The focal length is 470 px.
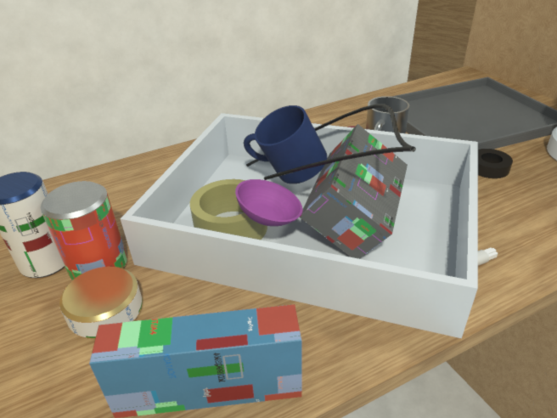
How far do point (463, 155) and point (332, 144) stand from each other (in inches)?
7.58

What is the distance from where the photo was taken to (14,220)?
0.529 metres

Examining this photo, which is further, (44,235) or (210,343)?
(44,235)

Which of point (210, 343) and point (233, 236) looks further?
point (233, 236)

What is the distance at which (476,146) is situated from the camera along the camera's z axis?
0.666 meters

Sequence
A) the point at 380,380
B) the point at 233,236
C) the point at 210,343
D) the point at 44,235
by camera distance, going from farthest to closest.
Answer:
the point at 44,235
the point at 233,236
the point at 380,380
the point at 210,343

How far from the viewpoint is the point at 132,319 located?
0.519 metres

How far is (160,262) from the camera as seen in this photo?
1.908ft

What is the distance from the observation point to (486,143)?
0.791 meters

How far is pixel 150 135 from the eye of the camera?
1.060 metres

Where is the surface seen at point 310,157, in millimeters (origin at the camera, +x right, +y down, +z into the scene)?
(43, -70, 641)

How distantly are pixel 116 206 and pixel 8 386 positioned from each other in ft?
1.004

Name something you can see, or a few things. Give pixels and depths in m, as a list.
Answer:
- box (199, 360): 0.394 m
- can (83, 227): 0.521 m
- tray (481, 114): 0.908 m

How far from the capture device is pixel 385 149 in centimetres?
47.0

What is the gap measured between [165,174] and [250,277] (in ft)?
0.646

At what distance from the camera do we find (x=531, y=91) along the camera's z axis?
991mm

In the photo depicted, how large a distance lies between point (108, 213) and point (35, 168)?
21.16 inches

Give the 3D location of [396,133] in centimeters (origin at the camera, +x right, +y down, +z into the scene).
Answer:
(12.1, -7.7, 48.6)
